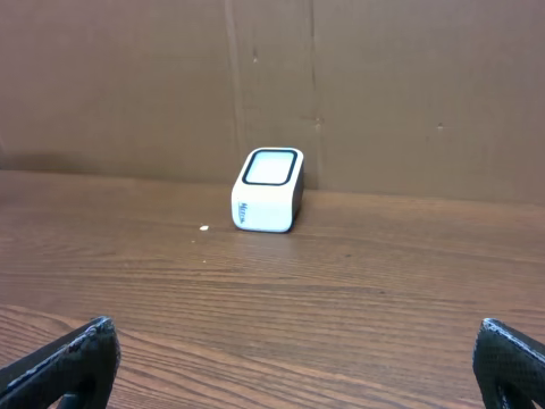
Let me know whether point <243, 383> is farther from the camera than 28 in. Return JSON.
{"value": false}
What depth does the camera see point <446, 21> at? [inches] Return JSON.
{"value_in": 19.1}
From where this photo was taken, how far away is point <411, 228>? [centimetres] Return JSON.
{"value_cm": 50.8}
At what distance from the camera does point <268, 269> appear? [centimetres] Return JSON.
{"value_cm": 44.9}
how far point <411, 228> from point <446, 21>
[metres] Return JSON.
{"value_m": 0.290}
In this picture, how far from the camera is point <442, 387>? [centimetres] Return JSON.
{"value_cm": 28.1}
